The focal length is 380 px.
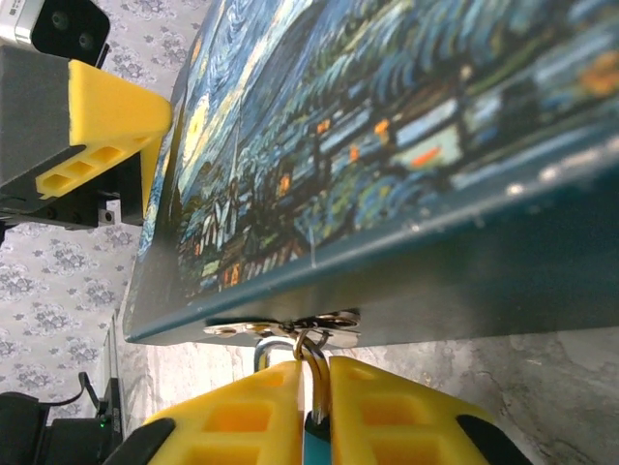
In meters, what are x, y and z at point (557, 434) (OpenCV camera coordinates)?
(0.054, 0.044, 0.082)

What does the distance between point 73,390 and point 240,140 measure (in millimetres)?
828

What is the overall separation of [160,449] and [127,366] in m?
0.507

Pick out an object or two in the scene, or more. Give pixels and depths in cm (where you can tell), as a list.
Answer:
- thin shackle (308, 357): 8.9 cm
- hasp (281, 328): 8.7 cm
- box (387, 116)

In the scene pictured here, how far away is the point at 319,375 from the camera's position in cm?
8.6

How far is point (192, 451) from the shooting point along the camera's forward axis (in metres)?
0.058

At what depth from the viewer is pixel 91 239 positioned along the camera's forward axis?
671 mm

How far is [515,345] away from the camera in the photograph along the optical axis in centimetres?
9.4

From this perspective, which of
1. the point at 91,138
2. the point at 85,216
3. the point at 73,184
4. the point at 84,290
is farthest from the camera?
the point at 84,290

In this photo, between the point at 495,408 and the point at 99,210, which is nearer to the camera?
the point at 495,408

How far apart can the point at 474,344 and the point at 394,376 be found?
37 millimetres

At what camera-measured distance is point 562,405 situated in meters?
0.083

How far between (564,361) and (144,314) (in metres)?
0.112

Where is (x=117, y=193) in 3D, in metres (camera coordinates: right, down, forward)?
(-0.121, -0.025, 0.235)

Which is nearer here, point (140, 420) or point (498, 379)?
point (498, 379)

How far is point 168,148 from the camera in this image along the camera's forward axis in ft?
0.488

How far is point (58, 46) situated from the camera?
20.2 centimetres

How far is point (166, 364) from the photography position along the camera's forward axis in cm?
34.3
